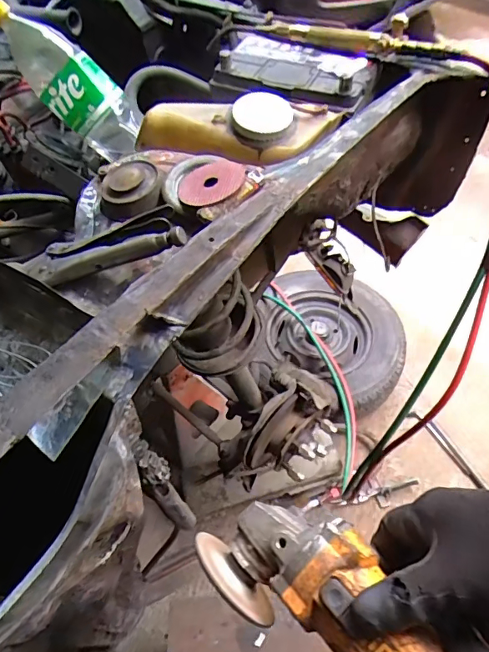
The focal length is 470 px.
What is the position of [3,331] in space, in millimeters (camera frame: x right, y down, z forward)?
(-240, 5, 468)

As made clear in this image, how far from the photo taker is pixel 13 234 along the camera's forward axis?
747 millimetres

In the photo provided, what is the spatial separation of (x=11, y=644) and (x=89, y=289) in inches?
12.86

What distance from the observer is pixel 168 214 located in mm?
456

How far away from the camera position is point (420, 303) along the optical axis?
6.573ft

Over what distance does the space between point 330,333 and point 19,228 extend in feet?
3.24

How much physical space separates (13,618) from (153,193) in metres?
0.40

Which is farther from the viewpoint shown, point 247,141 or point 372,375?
point 372,375

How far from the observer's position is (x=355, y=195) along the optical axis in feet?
2.38

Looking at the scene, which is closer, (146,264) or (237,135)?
(146,264)

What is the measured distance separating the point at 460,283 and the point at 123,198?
1.85m

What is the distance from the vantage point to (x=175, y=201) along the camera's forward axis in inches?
18.71

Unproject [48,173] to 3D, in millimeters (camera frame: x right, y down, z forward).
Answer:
(-289, -226, 692)

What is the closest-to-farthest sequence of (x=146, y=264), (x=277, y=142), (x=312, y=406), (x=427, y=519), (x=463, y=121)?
1. (x=427, y=519)
2. (x=146, y=264)
3. (x=277, y=142)
4. (x=463, y=121)
5. (x=312, y=406)

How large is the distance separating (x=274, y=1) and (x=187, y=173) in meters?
2.21

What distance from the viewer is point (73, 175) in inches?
27.52

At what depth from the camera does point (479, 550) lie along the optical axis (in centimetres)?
26.3

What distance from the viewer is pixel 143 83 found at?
2.720ft

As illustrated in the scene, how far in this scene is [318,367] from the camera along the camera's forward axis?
1.40 m

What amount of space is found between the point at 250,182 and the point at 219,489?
941 mm

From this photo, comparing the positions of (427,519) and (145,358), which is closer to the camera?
(427,519)

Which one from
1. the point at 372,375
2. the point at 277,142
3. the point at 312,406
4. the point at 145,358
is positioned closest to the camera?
the point at 145,358

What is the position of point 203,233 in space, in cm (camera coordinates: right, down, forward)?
(-3.8, -8.5, 43.4)
